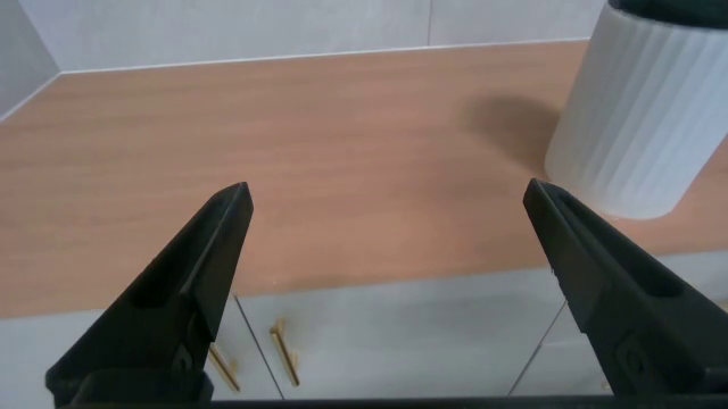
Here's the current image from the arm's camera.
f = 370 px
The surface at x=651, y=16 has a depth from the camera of 13.6 inches.
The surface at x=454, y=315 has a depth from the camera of 17.9 inches.
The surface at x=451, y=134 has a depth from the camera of 21.9 inches.
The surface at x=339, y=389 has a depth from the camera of 23.9 inches.
